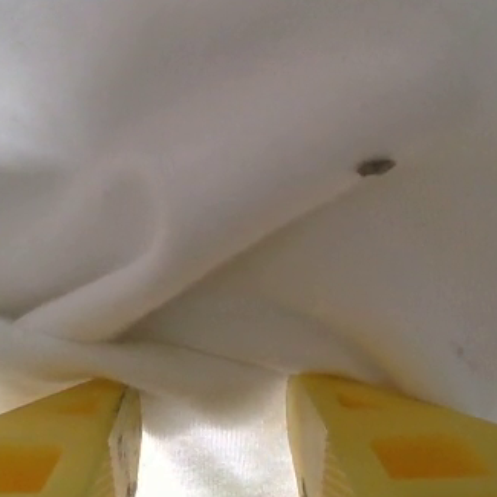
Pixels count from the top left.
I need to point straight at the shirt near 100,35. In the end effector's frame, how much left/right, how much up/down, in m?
0.016 m left, then 0.054 m up
